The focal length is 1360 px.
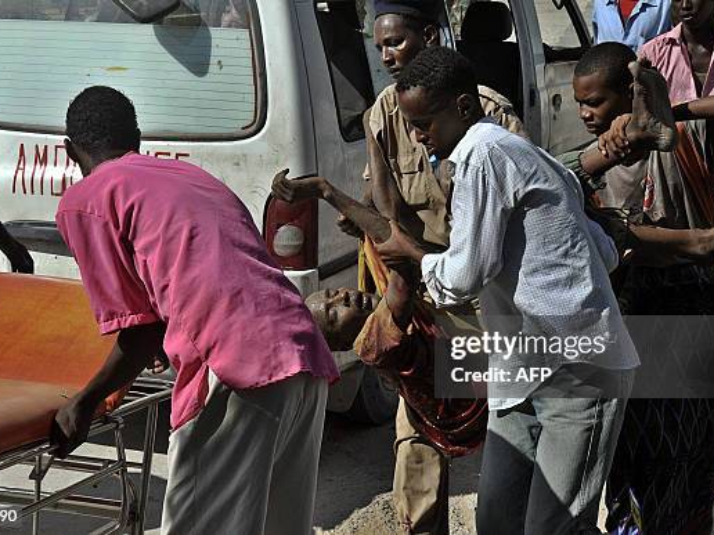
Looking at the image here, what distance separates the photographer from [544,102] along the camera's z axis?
683cm

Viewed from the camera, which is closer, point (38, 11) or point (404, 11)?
point (404, 11)

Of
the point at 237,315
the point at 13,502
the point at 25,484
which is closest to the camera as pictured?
the point at 237,315

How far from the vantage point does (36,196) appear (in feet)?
16.6

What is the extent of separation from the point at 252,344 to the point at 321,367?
21 centimetres

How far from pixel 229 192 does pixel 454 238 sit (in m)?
0.53

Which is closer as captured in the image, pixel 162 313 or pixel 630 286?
pixel 162 313

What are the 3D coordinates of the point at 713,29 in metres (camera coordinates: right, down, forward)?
(1.36, -0.91, 5.19)

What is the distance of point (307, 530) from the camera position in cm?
328

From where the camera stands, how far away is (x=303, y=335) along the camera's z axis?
306cm

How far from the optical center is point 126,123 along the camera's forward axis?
316 centimetres

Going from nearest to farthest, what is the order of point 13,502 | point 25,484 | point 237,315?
1. point 237,315
2. point 13,502
3. point 25,484

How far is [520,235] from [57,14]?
106 inches

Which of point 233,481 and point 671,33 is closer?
point 233,481

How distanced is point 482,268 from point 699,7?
2.51 meters

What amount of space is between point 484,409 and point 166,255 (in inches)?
53.8

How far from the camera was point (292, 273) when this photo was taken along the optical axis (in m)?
4.80

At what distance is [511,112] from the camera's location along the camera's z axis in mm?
4058

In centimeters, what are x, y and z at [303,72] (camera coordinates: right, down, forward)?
(-19, -69, 482)

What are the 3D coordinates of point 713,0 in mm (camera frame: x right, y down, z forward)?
(1376, -1031, 5268)

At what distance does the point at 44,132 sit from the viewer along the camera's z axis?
5091mm

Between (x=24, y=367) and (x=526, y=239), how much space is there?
1519 mm

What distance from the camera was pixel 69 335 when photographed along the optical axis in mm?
3872
